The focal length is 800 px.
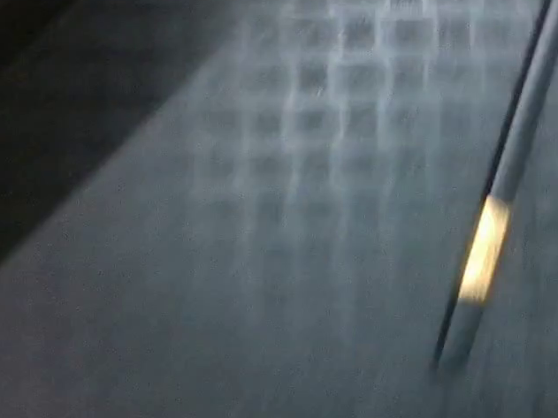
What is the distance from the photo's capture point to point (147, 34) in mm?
193

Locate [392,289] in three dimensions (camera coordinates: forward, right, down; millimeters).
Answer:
(187, 27, 19)

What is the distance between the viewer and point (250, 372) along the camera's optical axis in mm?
190

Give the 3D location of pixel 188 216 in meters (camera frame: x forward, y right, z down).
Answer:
(0.192, -0.021, 0.002)

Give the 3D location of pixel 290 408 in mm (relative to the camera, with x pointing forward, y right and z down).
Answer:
(189, 3, 47)

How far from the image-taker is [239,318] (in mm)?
190

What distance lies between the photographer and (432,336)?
0.611 ft

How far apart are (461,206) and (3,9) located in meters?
0.12

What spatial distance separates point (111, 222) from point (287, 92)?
0.05 m

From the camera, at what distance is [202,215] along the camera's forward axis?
0.19 meters

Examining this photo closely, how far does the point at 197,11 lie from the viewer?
0.19m

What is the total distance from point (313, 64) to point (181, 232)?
0.05m

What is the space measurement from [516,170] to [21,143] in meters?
0.12

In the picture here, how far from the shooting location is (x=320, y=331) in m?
0.19

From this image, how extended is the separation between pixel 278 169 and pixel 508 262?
0.194 feet

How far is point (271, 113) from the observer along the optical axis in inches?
7.51

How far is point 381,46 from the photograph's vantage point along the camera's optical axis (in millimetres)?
189

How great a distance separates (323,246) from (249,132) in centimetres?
3.2
